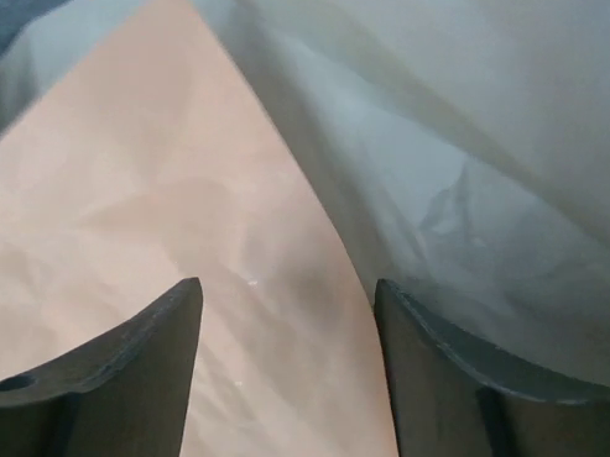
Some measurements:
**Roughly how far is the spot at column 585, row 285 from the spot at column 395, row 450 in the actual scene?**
Approximately 8 centimetres

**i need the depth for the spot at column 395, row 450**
Approximately 15 centimetres

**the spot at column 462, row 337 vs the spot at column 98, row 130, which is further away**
The spot at column 98, row 130

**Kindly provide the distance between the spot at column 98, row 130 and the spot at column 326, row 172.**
Approximately 9 centimetres

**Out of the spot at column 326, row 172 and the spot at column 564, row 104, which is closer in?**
The spot at column 564, row 104

